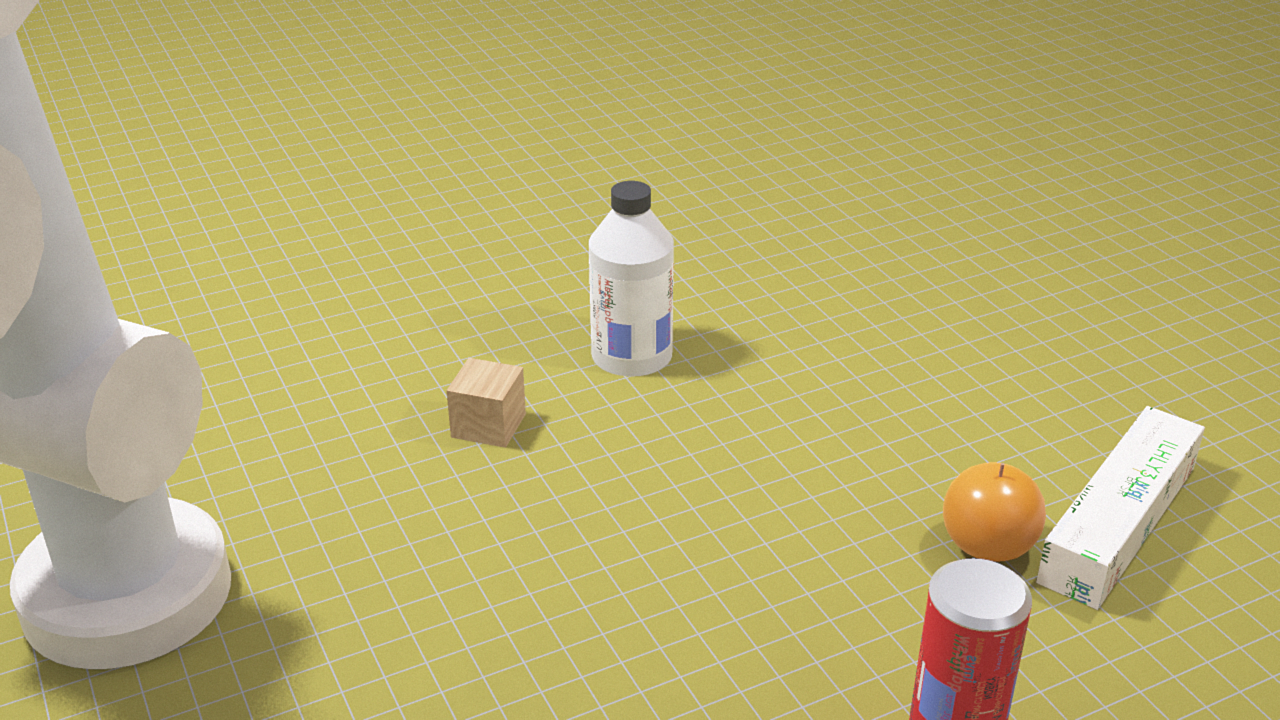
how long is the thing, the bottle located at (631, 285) 15.4cm.
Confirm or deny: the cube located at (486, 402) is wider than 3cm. Yes.
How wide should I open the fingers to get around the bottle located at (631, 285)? 6.2cm.
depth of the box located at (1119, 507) 96.7cm.
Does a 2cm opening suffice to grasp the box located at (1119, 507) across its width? No.
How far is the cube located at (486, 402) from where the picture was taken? 106.4cm.
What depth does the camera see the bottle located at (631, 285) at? 110.8cm.
